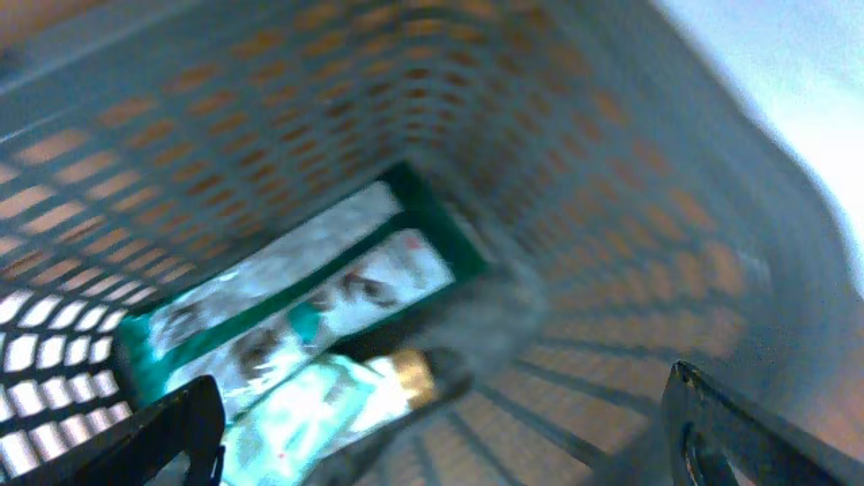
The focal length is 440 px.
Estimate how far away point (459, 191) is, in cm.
43.2
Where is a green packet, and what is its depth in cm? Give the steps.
Location: (253, 336)
Endpoints: (135, 392), (452, 216)
Apparent size = sqrt((452 - 135)^2 + (392 - 216)^2) = 363 px
Actual size ≈ 30.4 cm
Depth = focal length * actual size / apparent size = 440 * 30.4 / 363 = 36.8 cm
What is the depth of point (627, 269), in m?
0.298
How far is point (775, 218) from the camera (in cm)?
19.5
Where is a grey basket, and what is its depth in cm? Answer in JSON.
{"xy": [203, 115], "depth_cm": 24.4}
